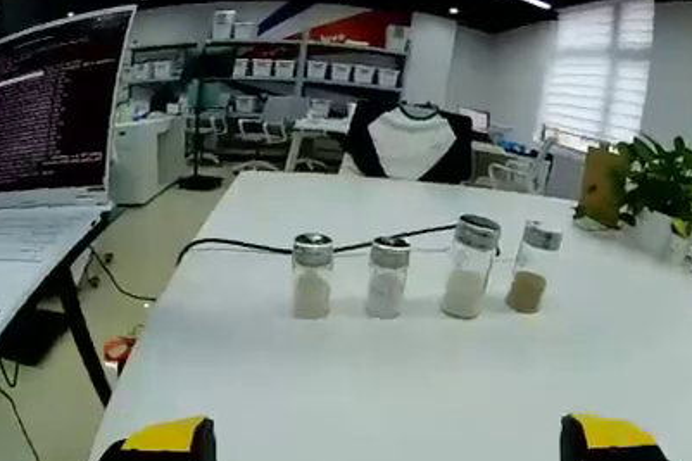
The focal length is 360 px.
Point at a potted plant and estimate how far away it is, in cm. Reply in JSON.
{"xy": [668, 183], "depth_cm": 78.5}
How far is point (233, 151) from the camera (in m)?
4.11
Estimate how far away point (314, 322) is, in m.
0.40
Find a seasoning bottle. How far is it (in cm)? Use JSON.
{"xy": [477, 232], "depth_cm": 40.9}
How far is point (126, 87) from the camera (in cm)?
378.6
